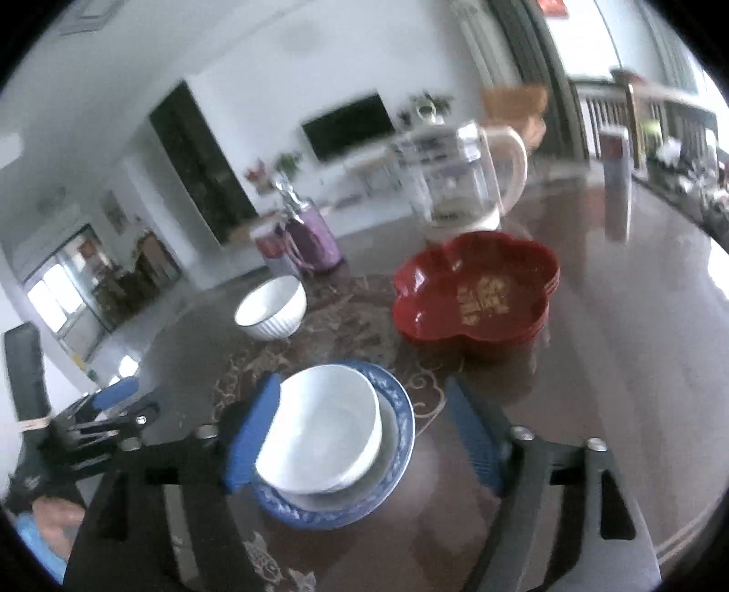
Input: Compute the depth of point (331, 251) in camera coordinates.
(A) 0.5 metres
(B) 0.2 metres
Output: (A) 0.5 metres
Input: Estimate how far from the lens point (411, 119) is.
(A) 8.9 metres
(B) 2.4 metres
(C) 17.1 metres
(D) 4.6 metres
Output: (B) 2.4 metres
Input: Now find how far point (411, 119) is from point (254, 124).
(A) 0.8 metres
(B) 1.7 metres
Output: (B) 1.7 metres
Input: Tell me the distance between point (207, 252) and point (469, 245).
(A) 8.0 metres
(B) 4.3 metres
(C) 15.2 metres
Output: (B) 4.3 metres
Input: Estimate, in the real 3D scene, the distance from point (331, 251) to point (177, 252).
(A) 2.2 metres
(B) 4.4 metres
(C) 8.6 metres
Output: (B) 4.4 metres
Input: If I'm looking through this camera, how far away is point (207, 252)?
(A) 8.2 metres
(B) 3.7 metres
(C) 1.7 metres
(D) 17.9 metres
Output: (B) 3.7 metres
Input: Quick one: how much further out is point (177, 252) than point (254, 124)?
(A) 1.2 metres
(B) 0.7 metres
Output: (A) 1.2 metres
